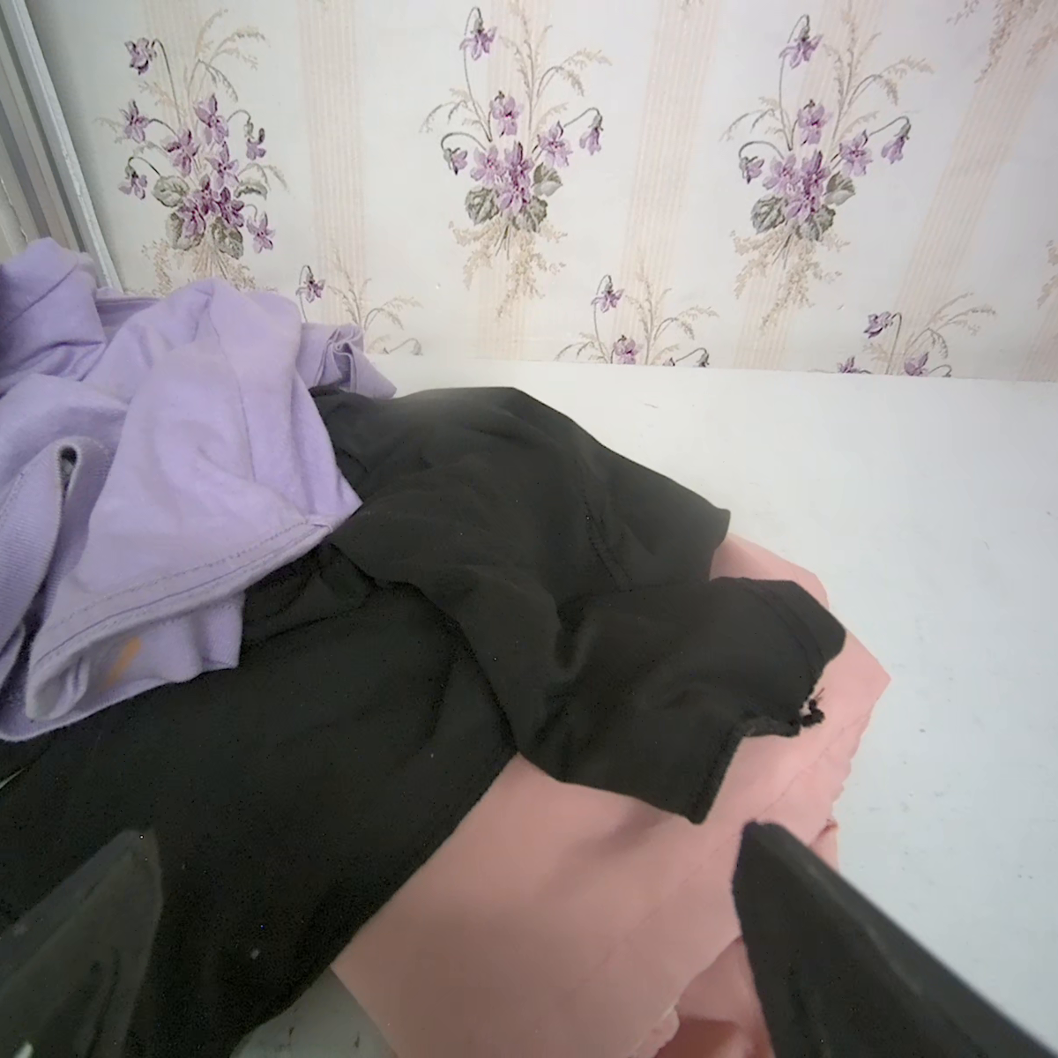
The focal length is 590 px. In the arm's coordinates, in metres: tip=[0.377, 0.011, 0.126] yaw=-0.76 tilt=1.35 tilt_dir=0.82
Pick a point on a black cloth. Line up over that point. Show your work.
Black cloth: at (507, 611)
Spot straight below the gripper: (455, 1014)
Error right in the image ~ 0.018 m
Error up in the image ~ 0.084 m
Image right, in the arm's axes = (cos(yaw), sin(yaw)) = (cos(-0.76), sin(-0.76)) = (0.725, -0.689)
Image up, in the arm's axes = (-sin(yaw), cos(yaw)) = (0.689, 0.725)
Move = error right * image right + error up * image up = 0.018 * (0.725, -0.689) + 0.084 * (0.689, 0.725) = (0.071, 0.048) m
Target = tip + move = (0.377, 0.011) + (0.071, 0.048) = (0.448, 0.059) m
Distance to move = sqrt(0.071**2 + 0.048**2) = 0.086 m
Lined up before the move (within 0.02 m)? 0.086 >= 0.02, so no
